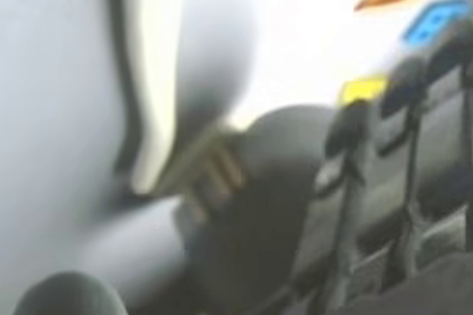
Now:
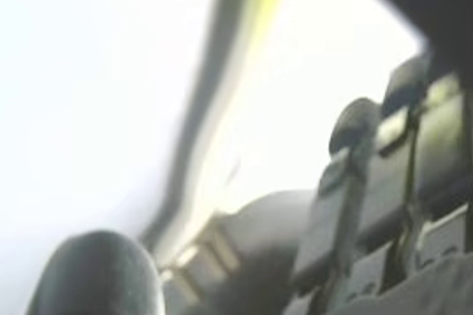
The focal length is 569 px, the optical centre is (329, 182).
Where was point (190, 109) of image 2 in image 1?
out of view
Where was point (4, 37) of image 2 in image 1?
out of view
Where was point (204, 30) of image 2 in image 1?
out of view
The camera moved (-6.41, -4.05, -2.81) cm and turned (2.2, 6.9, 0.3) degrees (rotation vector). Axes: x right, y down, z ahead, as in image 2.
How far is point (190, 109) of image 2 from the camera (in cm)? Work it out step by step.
In image 1: out of view, so can't triangulate
Estimated depth ≈ 27.6 cm
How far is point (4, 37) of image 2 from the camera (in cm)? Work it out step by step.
In image 1: out of view, so can't triangulate
Estimated depth ≈ 16.9 cm
